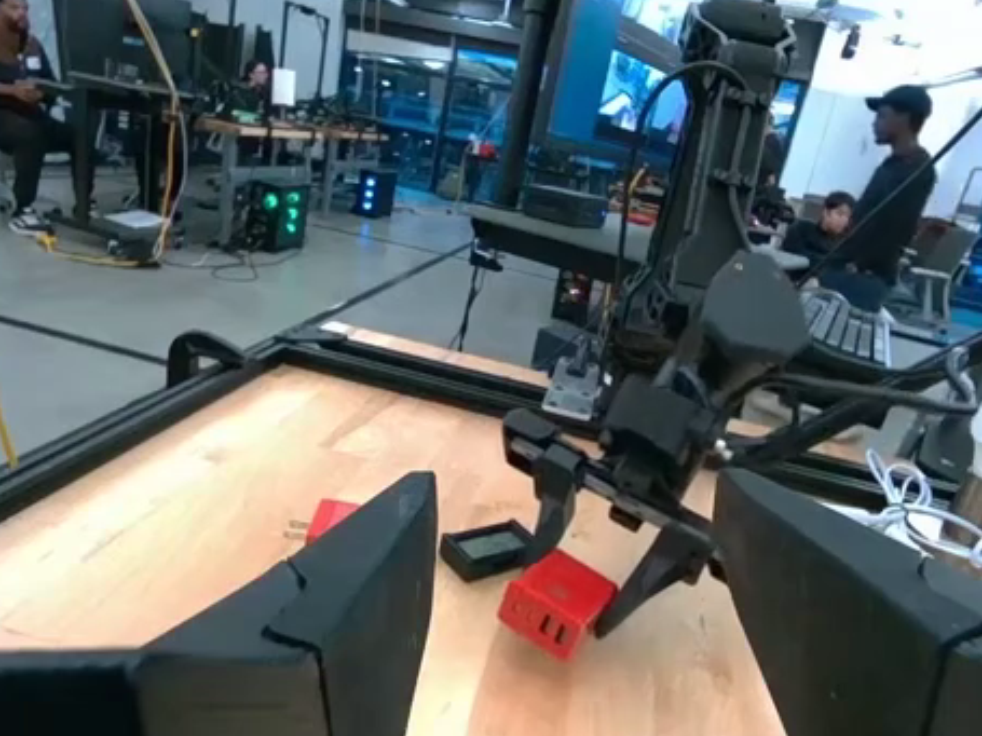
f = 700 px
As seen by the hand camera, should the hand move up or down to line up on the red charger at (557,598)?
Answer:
down
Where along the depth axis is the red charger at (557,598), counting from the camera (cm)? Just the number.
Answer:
37.4
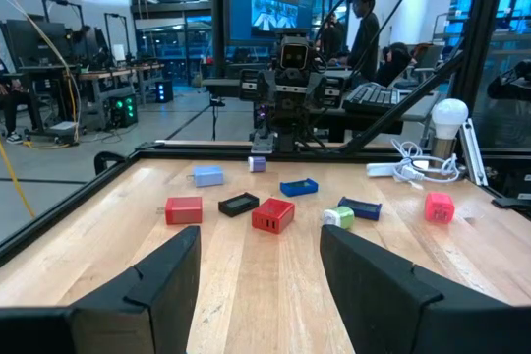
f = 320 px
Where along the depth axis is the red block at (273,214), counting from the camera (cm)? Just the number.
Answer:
46.1
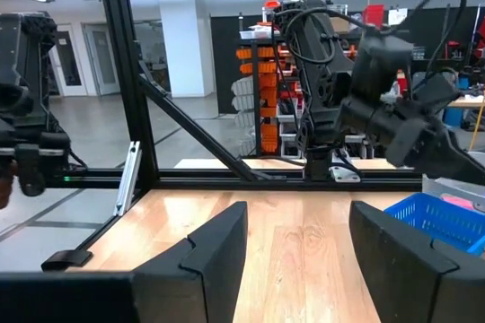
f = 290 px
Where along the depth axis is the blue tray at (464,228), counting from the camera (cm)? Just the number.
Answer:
39.4
